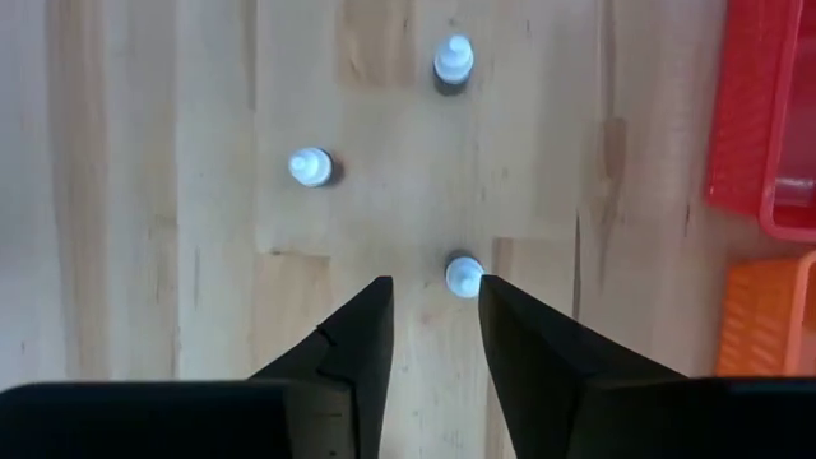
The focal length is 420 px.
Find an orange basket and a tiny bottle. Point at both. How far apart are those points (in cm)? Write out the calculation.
Orange basket: pixel (769, 320), depth ≈ 17.3 cm
Tiny bottle: pixel (454, 52), depth ≈ 17.7 cm
Difference in the image plane ≈ 17.5 cm
Depth difference = 17.7 − 17.3 = 0.4 cm
Total distance = √(difference in the image plane² + depth difference²) = √(17.5² + 0.4²) = 17.5 cm
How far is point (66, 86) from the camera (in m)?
0.238
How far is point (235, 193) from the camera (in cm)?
23.3
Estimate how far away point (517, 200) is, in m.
0.220
